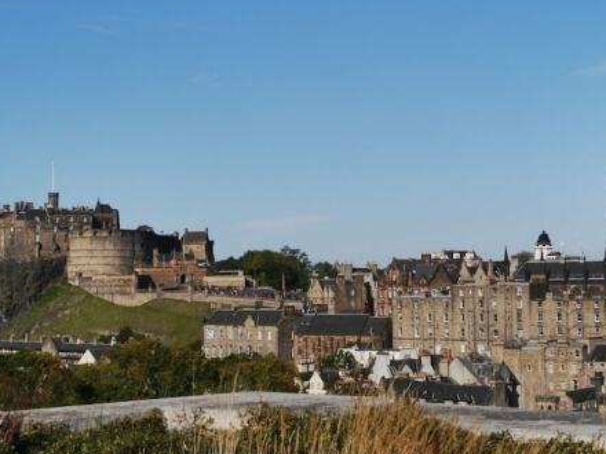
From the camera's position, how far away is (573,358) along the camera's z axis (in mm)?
66249

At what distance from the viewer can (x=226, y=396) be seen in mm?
13286

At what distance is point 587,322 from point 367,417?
7257 cm

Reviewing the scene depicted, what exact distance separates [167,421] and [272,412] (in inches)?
59.6

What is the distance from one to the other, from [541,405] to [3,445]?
51.4 m

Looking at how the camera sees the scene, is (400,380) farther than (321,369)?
No

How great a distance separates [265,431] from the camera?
9071 mm

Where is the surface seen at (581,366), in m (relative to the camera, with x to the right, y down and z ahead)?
(16.70, 8.37, 65.61)

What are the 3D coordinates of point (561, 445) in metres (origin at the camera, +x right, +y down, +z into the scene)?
(2.01, 1.70, 8.51)

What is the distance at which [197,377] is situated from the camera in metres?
43.1

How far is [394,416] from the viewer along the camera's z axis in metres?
8.15

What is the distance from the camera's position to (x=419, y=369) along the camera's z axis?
64686 mm

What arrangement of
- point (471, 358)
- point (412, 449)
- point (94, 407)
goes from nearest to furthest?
point (412, 449), point (94, 407), point (471, 358)

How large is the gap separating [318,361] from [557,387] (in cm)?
1898

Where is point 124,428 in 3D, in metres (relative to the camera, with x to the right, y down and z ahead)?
(-1.65, 1.87, 10.19)

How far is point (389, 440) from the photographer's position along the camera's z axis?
24.2 ft

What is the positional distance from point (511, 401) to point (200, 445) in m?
51.1

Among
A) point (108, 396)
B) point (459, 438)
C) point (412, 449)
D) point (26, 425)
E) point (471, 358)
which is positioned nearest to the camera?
point (412, 449)

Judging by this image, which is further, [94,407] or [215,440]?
[94,407]

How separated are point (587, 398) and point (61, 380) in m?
25.6

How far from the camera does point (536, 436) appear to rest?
9.44 metres

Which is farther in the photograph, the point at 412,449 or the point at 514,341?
the point at 514,341

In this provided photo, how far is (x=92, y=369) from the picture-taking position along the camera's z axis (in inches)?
2482
